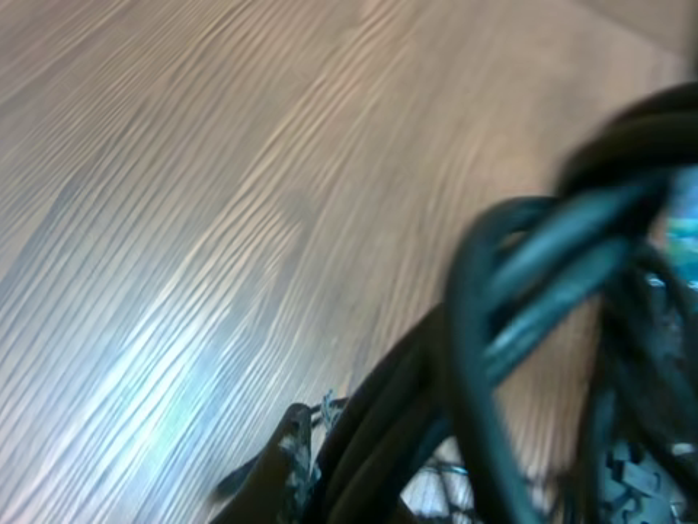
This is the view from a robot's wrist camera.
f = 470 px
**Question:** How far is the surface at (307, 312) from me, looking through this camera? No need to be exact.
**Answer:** The estimated depth of the surface at (307, 312) from the camera is 40 centimetres.

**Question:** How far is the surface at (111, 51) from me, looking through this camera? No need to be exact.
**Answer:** The estimated depth of the surface at (111, 51) from the camera is 45 centimetres.

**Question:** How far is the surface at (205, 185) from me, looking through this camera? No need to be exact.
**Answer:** The estimated depth of the surface at (205, 185) from the camera is 42 centimetres.

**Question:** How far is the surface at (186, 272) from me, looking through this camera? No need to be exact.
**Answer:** The estimated depth of the surface at (186, 272) from the camera is 38 centimetres.

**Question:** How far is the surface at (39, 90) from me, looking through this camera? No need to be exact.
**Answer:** The estimated depth of the surface at (39, 90) from the camera is 41 centimetres.

